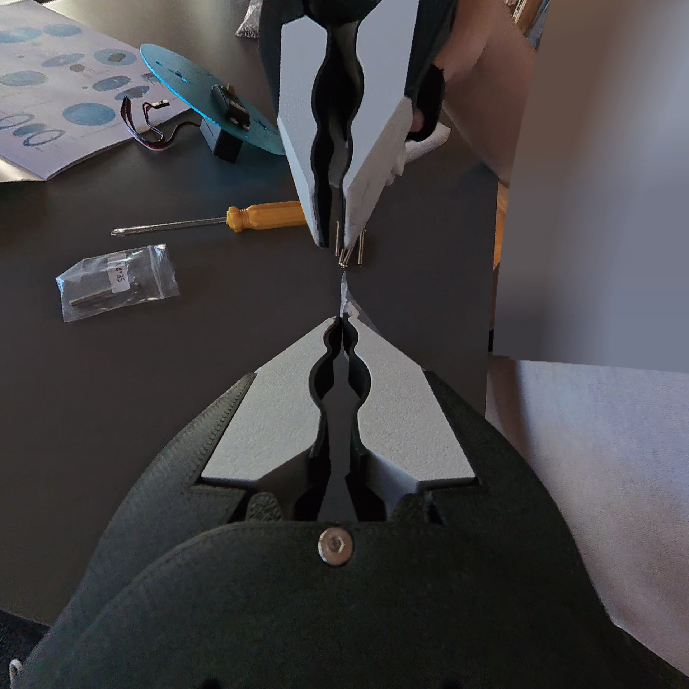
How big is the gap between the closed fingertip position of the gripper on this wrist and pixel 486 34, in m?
0.182

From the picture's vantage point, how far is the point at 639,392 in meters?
0.145

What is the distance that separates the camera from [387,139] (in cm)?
12.4

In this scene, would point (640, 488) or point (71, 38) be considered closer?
point (640, 488)

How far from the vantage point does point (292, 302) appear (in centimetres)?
19.7

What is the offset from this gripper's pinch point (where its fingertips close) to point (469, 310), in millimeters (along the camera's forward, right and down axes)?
(66, 95, -11)

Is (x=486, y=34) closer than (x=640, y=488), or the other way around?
(x=640, y=488)

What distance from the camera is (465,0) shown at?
14.8 centimetres

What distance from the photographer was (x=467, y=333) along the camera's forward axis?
0.207 m

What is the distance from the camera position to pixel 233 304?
0.620 ft

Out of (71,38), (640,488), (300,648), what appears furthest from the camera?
(71,38)

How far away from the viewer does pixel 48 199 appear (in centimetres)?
20.7

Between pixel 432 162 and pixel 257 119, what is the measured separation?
180 millimetres

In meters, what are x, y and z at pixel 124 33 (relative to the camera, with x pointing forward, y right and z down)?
(0.345, -0.263, -0.372)

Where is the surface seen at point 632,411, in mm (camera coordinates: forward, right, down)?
(145, 145, 34)

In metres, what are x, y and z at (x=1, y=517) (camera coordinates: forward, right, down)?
(0.122, -0.145, 0.073)

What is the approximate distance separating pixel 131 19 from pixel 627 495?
0.670 metres

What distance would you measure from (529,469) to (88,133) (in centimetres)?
37.9

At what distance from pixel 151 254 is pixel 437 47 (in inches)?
7.48

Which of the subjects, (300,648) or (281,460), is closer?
(300,648)

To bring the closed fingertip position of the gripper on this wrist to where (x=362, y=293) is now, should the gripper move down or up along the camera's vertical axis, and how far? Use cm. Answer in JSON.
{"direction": "up", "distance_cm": 2.3}

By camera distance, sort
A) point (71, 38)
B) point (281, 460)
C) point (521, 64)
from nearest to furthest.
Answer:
point (281, 460)
point (521, 64)
point (71, 38)

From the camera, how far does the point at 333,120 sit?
153 millimetres

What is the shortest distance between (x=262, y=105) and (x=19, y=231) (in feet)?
0.838

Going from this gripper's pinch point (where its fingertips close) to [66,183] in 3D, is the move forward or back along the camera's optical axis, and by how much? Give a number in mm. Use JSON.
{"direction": "forward", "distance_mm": 65}

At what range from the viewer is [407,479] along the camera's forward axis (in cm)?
6.4

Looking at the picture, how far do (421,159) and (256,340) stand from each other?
271 millimetres
